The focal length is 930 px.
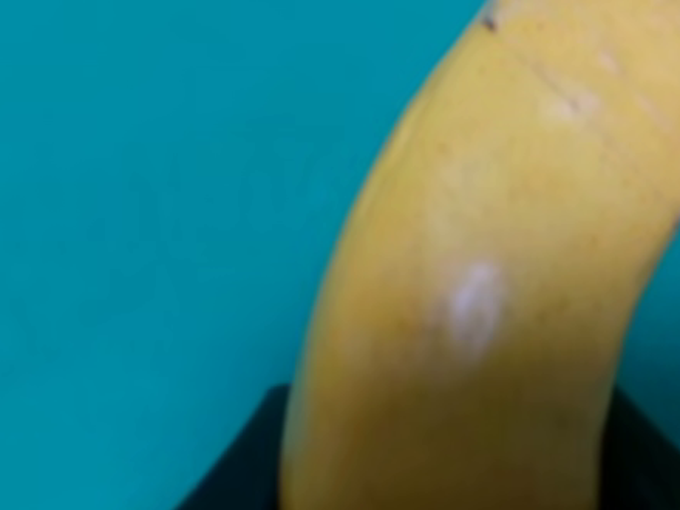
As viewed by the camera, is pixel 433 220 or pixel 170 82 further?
pixel 170 82

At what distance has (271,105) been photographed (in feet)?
0.409

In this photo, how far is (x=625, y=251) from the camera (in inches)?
3.21

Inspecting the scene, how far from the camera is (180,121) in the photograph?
0.407ft

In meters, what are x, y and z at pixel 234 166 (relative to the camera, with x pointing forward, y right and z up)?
(0.125, -0.014, 0.012)

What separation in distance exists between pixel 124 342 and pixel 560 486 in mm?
66

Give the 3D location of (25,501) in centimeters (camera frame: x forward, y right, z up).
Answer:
(13.0, -4.2, -3.3)

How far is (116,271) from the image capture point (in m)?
0.126

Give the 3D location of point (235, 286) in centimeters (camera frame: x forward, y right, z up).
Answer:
(12.7, -1.4, -0.4)

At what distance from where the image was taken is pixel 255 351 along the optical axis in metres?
0.129

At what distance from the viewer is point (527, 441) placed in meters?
0.082

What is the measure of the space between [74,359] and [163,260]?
17mm

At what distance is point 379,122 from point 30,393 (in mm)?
58

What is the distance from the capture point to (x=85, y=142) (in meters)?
0.123

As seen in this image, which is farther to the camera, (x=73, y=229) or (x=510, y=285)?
(x=73, y=229)

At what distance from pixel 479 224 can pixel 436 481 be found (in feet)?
0.073

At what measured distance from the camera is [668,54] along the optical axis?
80mm

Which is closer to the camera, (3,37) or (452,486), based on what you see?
(452,486)

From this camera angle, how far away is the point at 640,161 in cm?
8.0

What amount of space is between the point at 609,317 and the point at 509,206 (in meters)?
0.014
